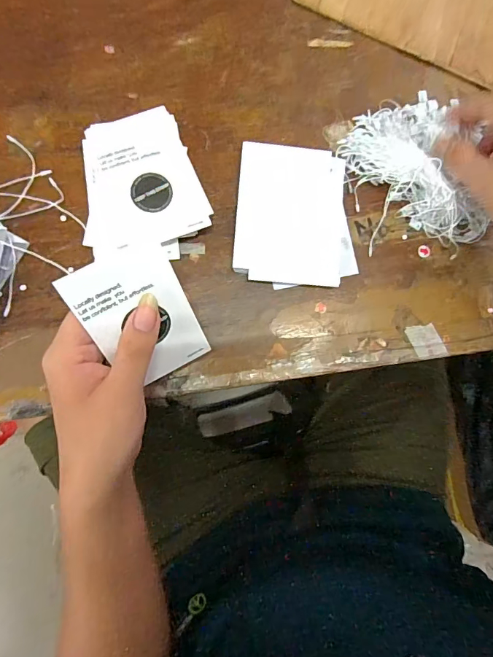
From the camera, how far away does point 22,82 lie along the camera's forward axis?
1.066ft

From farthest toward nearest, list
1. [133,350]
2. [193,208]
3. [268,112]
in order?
[268,112], [193,208], [133,350]

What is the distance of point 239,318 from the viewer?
1.057 ft

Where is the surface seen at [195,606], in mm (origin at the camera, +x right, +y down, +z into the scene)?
(-48, 262, 391)

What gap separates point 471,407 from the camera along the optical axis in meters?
0.774

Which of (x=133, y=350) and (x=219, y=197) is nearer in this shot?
(x=133, y=350)

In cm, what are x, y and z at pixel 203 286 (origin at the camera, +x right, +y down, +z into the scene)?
(-3.3, -3.2, 32.0)

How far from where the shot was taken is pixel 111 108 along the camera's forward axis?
33.0cm

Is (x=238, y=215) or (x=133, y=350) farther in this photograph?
(x=238, y=215)

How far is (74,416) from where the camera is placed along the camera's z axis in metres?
0.244

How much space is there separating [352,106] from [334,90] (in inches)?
0.81

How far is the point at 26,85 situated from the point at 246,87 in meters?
0.170

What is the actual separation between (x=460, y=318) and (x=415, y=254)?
64 millimetres

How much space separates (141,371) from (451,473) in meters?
0.911

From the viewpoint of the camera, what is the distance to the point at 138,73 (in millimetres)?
332

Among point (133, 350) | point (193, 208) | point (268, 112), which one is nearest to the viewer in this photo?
point (133, 350)

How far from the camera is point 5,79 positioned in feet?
1.062

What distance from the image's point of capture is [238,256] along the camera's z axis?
314 mm

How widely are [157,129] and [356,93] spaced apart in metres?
0.168

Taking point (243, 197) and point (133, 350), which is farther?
point (243, 197)

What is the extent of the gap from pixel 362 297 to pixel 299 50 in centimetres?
21.2

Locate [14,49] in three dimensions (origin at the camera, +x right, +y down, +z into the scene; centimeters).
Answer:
(-17.8, -21.4, 32.5)

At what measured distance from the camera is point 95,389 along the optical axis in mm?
244
